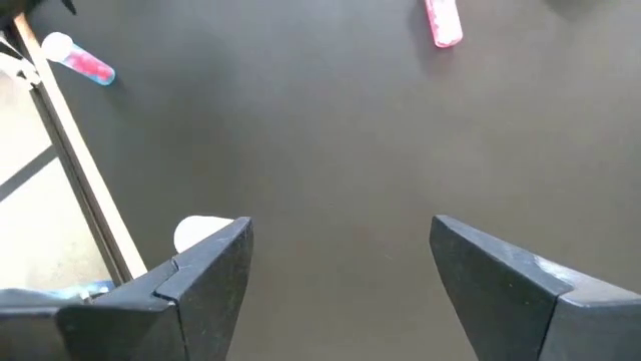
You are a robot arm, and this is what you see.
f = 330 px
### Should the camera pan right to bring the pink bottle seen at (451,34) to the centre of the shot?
yes

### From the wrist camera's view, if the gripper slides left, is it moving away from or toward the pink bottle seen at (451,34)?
away from

